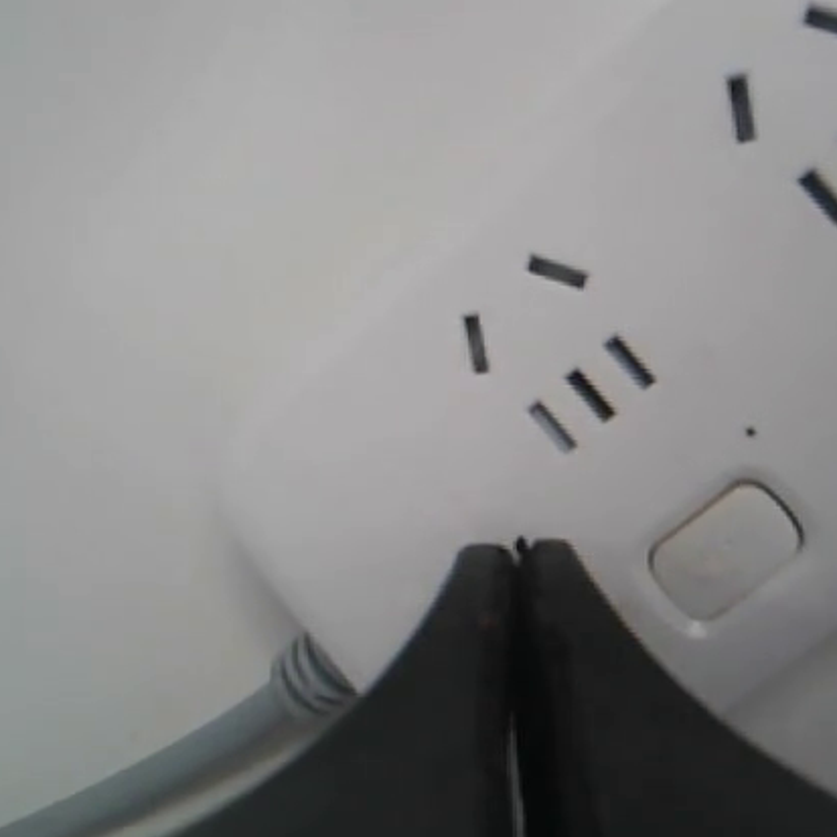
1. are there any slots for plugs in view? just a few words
yes, several dark slots
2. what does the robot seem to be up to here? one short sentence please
it seems to be reaching its closed gripper toward a power strip, maybe to press its button.
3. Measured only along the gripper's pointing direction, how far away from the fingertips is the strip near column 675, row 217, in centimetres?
1.0
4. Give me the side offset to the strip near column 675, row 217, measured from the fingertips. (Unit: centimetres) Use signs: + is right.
1.7
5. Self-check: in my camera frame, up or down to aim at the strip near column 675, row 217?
up
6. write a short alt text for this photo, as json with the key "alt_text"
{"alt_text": "dark gripper fingers over a white power strip with a grey cord"}
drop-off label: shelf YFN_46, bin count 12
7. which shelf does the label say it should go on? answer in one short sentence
it should go on shelf YFN_46.
